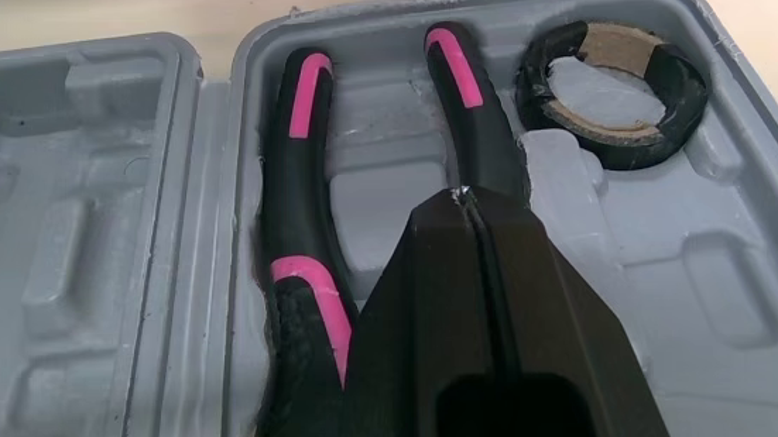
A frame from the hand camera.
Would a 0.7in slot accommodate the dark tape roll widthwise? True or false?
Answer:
false
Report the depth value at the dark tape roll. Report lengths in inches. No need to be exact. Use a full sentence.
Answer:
From where the picture was taken, the dark tape roll is about 6in away.
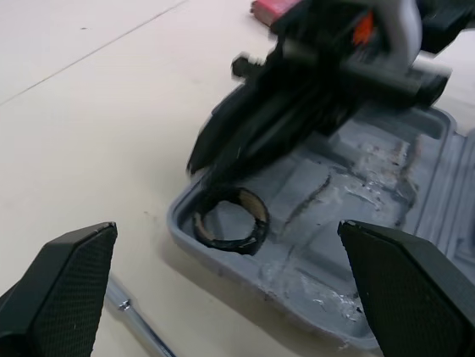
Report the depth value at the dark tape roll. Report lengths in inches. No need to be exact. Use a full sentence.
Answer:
From where the picture was taken, the dark tape roll is about 7in away.
